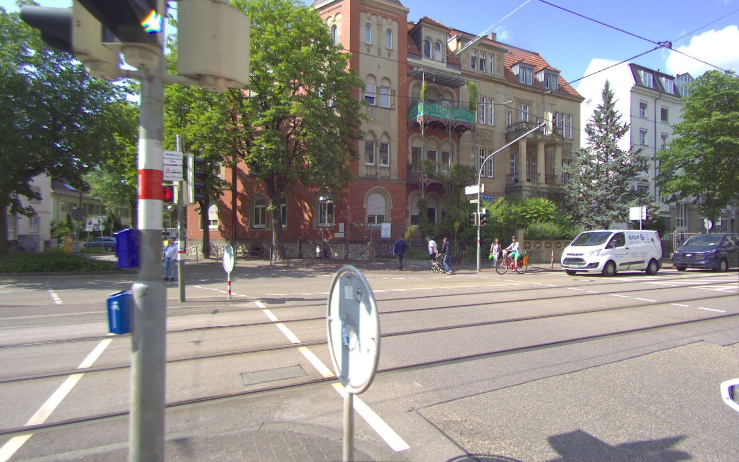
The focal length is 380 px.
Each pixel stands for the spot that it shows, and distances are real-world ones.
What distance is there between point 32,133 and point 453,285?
16.4 m

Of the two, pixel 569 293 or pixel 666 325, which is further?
pixel 569 293

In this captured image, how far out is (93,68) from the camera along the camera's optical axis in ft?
6.29

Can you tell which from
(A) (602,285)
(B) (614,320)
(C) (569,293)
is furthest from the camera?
(A) (602,285)

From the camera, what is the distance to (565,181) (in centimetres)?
2843

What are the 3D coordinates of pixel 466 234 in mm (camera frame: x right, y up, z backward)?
(6103, -30, -24587)

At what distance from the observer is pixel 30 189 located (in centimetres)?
1640

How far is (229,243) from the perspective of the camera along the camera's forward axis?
2987cm

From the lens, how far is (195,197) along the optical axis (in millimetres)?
8903

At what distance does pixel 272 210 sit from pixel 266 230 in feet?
18.0

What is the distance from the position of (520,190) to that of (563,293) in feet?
68.3

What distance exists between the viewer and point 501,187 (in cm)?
3074

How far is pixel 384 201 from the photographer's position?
26.1 m

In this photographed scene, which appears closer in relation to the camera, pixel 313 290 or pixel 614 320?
pixel 614 320

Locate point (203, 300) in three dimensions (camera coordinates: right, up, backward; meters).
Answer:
(-3.76, -1.44, -8.44)

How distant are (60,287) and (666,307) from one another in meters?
16.5

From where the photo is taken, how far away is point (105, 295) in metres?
9.94

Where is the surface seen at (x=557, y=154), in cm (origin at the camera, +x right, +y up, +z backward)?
(1518, 625, -3102)

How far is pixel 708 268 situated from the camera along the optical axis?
17205mm

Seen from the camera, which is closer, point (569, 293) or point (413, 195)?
point (569, 293)

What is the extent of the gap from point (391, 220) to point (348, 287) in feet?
51.1

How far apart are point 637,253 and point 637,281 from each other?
5.34 meters

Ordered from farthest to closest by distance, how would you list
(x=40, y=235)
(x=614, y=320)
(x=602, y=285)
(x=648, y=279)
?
1. (x=40, y=235)
2. (x=648, y=279)
3. (x=602, y=285)
4. (x=614, y=320)
